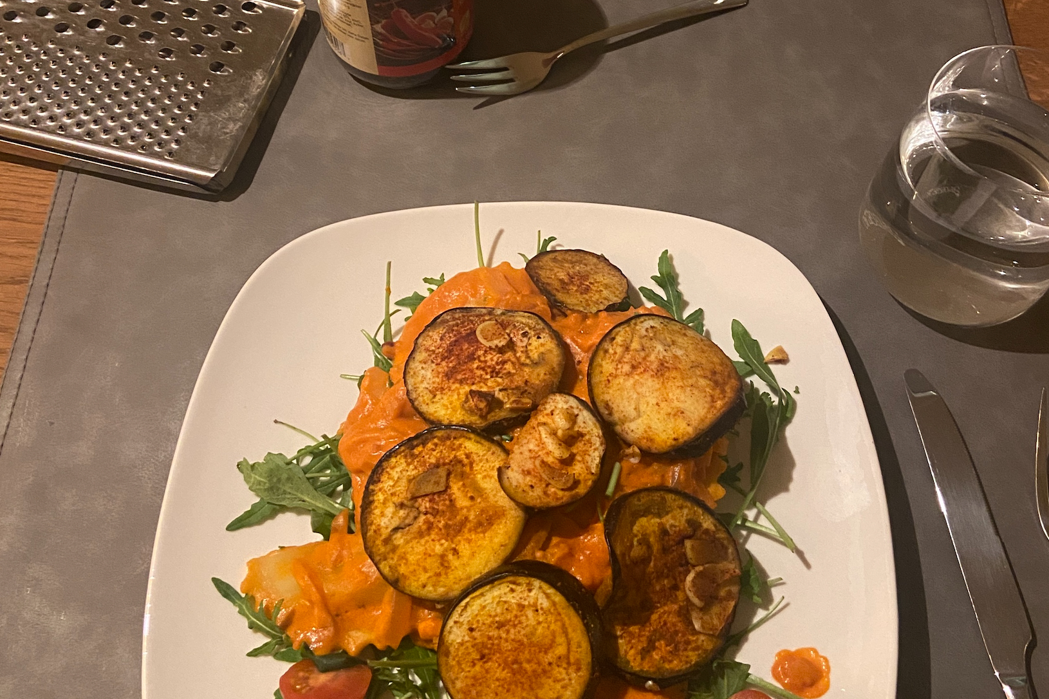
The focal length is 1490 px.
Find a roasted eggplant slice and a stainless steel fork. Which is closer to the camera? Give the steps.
Roasted eggplant slice: pixel (667, 585), depth ≈ 49.5 cm
Stainless steel fork: pixel (540, 64), depth ≈ 66.8 cm
Comparison: 49.5 < 66.8
Closer: roasted eggplant slice
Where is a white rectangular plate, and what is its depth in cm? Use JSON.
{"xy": [311, 394], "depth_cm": 56.0}
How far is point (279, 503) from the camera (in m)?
0.531
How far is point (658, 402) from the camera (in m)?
0.516
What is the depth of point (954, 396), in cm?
58.8
